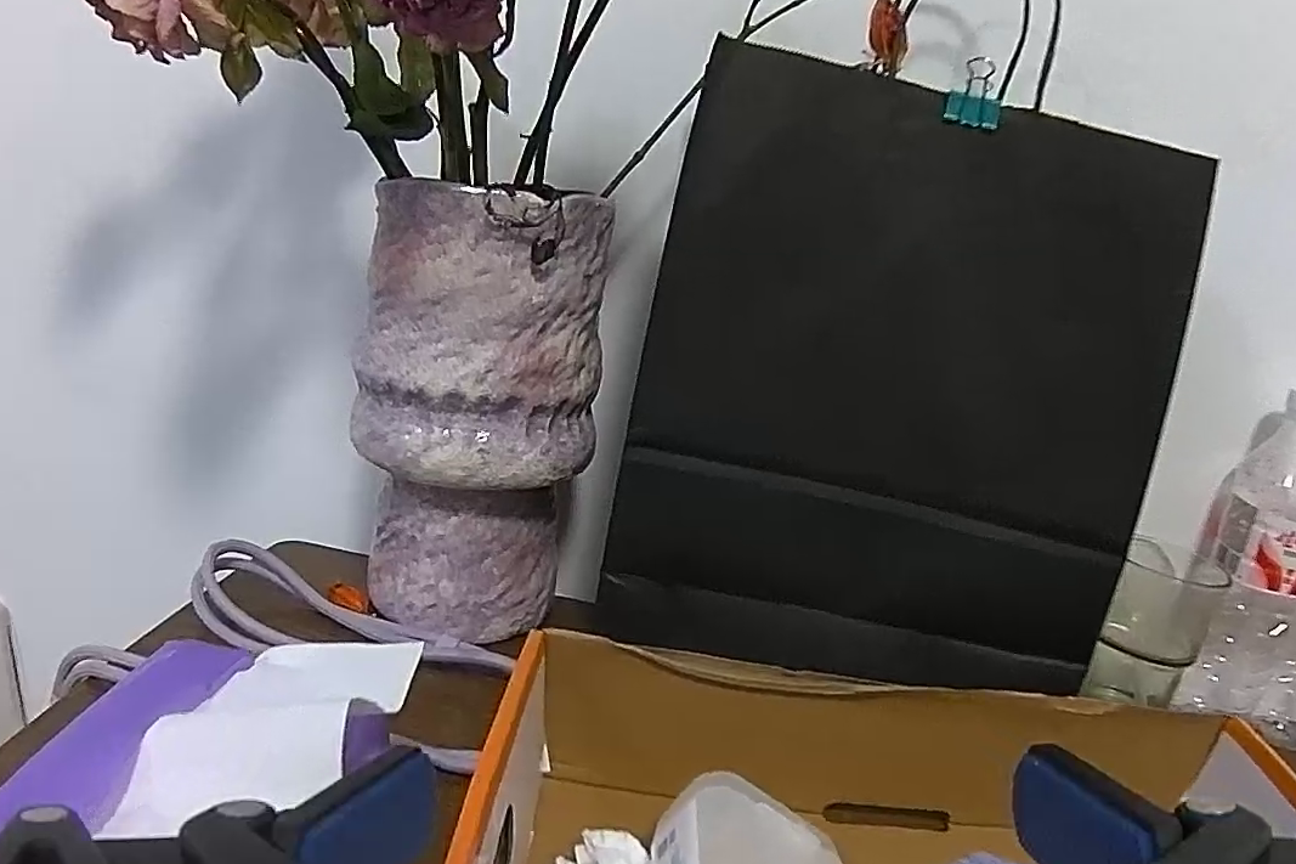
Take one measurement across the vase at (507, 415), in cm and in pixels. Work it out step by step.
Physical size ≈ 12.6 cm
Endpoints: (354, 402), (593, 423)
Size in the image = √((593 - 354)² + (423 - 402)²) = 240 px
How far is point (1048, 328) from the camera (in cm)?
40.2
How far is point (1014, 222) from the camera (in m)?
0.395
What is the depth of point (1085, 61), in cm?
45.2
